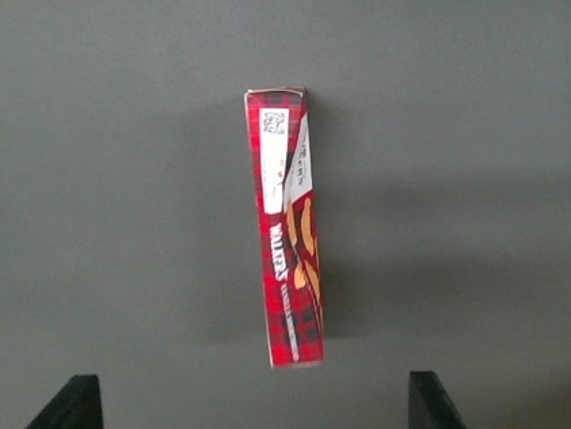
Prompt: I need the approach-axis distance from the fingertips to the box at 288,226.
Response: Close to 22.8 cm.

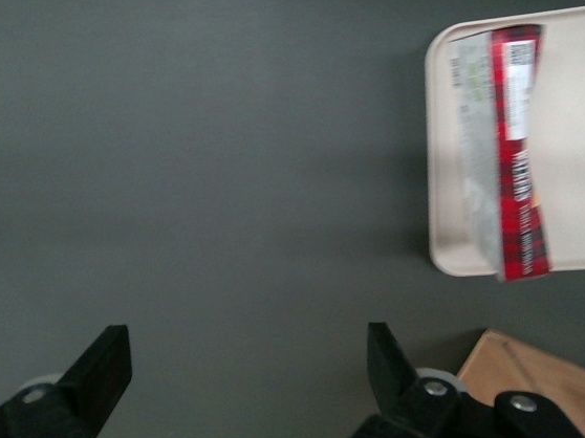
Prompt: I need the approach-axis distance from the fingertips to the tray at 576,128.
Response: Close to 25.8 cm.

